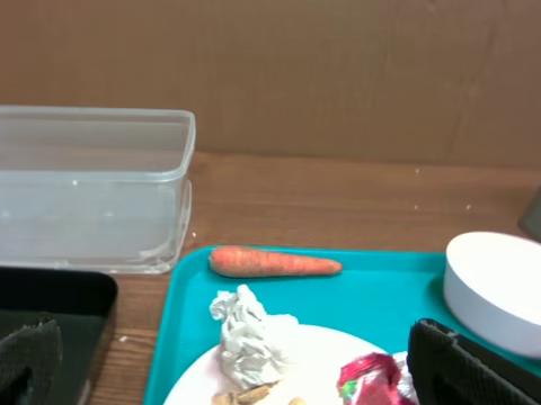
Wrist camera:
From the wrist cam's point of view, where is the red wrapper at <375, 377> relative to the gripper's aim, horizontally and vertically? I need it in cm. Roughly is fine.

9 cm right and 13 cm down should do it.

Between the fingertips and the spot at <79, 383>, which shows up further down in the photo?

The spot at <79, 383> is further down in the photo.

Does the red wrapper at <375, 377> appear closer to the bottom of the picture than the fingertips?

Yes.

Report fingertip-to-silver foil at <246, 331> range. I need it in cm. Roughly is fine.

Approximately 15 cm.

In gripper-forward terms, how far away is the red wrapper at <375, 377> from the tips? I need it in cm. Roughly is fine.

I'd say 9 cm.

